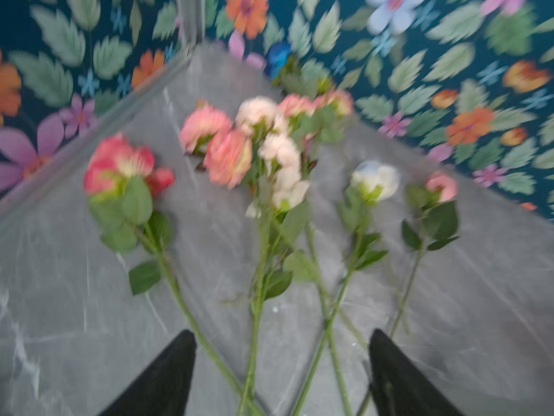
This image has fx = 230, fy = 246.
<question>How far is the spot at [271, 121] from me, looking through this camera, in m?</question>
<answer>From the lens, the spot at [271, 121] is about 0.325 m away.</answer>
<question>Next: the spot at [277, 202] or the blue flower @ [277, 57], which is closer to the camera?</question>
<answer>Of the blue flower @ [277, 57] and the spot at [277, 202], the one nearer the lens is the spot at [277, 202].</answer>
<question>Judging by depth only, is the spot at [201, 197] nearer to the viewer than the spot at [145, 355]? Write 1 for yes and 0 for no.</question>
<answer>0</answer>
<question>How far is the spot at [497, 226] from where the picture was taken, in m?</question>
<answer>Measured from the camera, the spot at [497, 226] is 0.465 m away.</answer>
